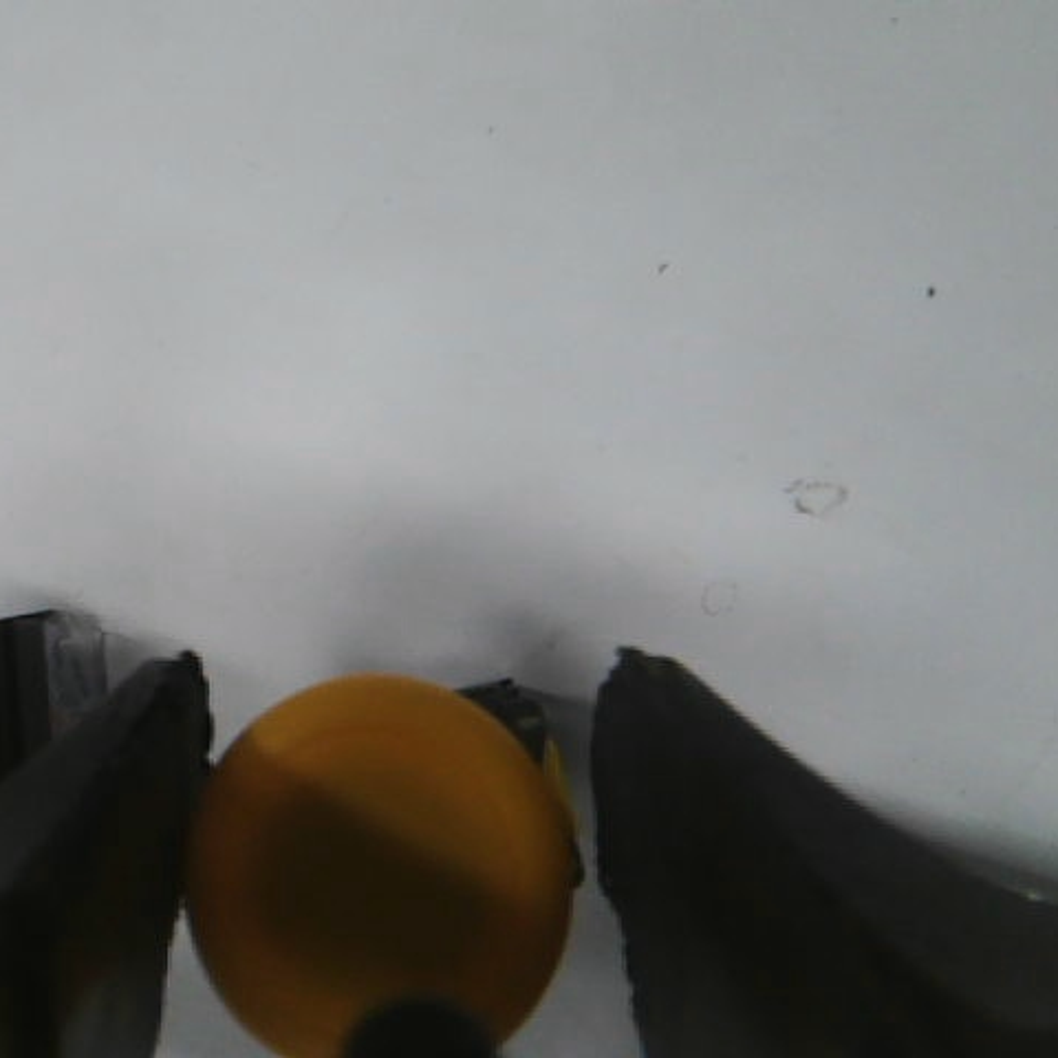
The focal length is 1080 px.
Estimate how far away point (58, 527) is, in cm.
19.5
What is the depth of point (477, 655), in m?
0.18
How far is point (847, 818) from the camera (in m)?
0.08
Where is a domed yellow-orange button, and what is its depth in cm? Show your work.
Pixel: (375, 865)
Endpoints: (188, 876), (578, 849)
Size in the image = sqrt((578 - 188)^2 + (876 - 849)^2) = 391 px
Actual size: about 3.9 cm
Depth = focal length * actual size / size in the image = 1080 * 3.9 / 391 = 10.8 cm
